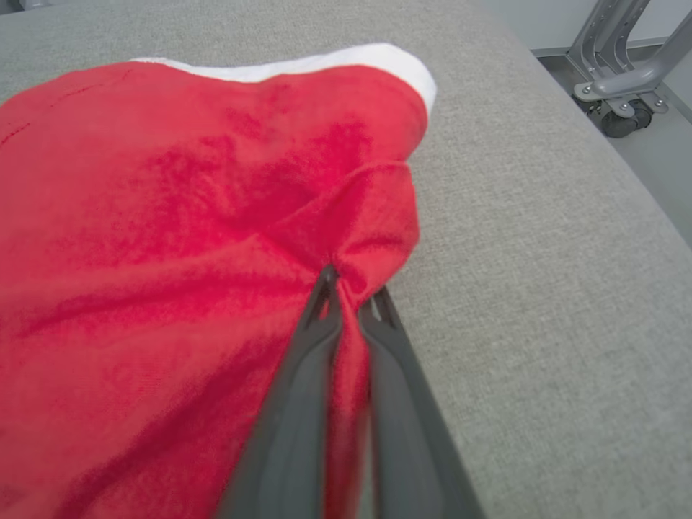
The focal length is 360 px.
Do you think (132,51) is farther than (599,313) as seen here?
Yes

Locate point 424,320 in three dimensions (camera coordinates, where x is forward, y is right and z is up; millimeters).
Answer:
(124, 28, -21)

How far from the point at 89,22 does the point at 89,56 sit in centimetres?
3.6

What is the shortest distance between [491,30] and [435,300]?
19.1 centimetres

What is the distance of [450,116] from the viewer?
0.561 feet

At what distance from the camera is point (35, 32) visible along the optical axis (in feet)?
0.61

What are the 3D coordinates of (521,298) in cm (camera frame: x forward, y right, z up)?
(13.1, 6.6, -1.5)

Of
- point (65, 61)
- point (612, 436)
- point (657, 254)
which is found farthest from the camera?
point (65, 61)

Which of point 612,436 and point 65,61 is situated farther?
point 65,61

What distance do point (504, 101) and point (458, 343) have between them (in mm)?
134

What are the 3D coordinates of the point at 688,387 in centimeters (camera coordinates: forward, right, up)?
(12.1, 12.5, -4.7)

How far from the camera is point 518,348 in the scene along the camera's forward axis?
0.402 ft

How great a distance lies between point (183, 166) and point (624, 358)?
178 millimetres

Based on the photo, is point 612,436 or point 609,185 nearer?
point 612,436

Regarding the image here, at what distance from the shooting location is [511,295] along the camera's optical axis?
131mm

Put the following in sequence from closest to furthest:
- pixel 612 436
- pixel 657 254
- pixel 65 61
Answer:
pixel 612 436
pixel 657 254
pixel 65 61

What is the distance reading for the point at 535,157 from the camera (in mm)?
164

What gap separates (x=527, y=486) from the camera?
105 mm

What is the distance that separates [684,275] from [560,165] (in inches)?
2.75

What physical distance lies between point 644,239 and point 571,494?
0.363 ft

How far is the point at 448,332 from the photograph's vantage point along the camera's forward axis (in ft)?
0.40

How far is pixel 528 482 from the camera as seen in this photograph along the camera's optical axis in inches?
4.14

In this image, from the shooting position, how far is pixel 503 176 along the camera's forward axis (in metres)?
0.16
